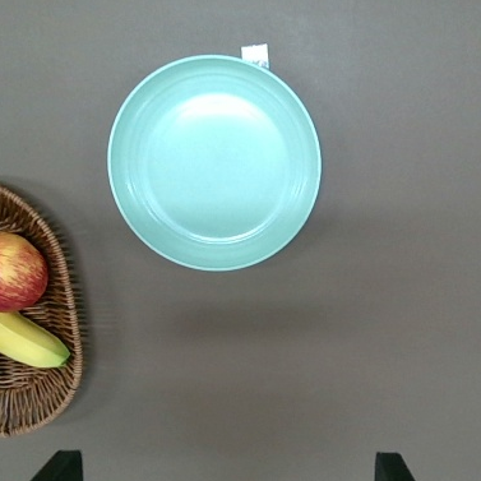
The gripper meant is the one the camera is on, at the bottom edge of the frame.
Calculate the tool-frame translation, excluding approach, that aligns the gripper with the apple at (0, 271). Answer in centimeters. Left: 22.4cm, up: 4.2cm.
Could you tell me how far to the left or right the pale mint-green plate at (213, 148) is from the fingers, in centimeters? Left: 3.6cm.
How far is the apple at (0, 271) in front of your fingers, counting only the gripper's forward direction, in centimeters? 28.1cm.
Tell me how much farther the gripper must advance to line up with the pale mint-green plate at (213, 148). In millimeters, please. 326mm.
